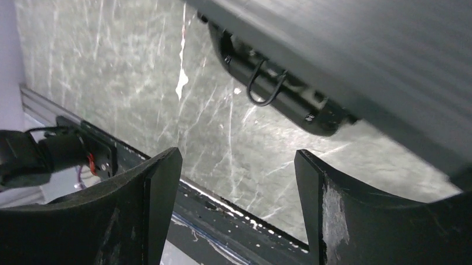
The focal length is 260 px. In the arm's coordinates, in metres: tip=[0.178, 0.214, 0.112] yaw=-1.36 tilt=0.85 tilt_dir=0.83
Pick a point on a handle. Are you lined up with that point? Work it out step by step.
Handle: pixel (276, 95)
Spot straight below the gripper: (295, 128)
Offset right in the image ~ -0.018 m
Offset up in the image ~ 0.027 m
Image right, in the arm's axes = (cos(yaw), sin(yaw)) = (cos(-1.36), sin(-1.36)) = (0.209, -0.978)
Image up, in the arm's axes = (-sin(yaw), cos(yaw)) = (0.978, 0.209)
Move = offset right * image right + offset up * image up = -0.018 * (0.209, -0.978) + 0.027 * (0.978, 0.209) = (0.023, 0.023) m
Goal = tip + move = (0.178, 0.214) + (0.023, 0.023) = (0.201, 0.237) m
Length of the move = sqrt(0.023**2 + 0.023**2) = 0.033 m
Lined up (within 0.02 m)? 0.033 >= 0.02, so no
